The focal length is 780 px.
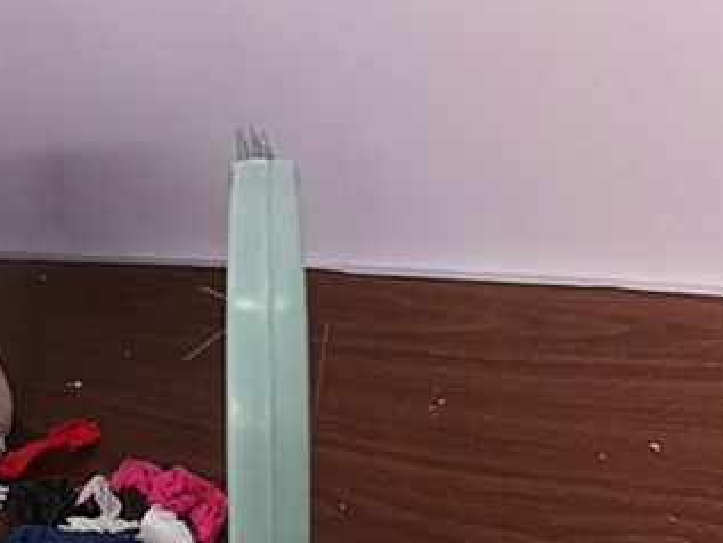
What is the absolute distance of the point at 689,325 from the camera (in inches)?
19.90

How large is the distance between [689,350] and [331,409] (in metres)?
0.24

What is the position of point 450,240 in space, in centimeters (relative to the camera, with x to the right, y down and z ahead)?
(7.1, -2.5, 62.1)

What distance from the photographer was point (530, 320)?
543mm

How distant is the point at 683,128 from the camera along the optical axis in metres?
0.51

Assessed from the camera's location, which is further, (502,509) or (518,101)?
(518,101)

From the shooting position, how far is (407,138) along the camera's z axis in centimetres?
59.1

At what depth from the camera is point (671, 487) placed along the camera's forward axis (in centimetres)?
38.9

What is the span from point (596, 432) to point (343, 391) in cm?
16.8

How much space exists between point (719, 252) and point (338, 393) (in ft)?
0.99

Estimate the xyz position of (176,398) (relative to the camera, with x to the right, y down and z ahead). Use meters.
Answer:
(-0.129, 0.089, 0.528)

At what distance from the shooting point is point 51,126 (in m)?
0.71

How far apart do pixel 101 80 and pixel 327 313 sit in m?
0.30

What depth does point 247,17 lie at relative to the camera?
0.58m

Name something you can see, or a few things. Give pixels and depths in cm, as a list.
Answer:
- brush (265, 416): 8.8 cm

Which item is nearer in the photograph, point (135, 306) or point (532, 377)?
point (532, 377)

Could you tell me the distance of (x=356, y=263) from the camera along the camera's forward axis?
660 mm

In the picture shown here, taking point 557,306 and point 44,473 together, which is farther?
point 557,306
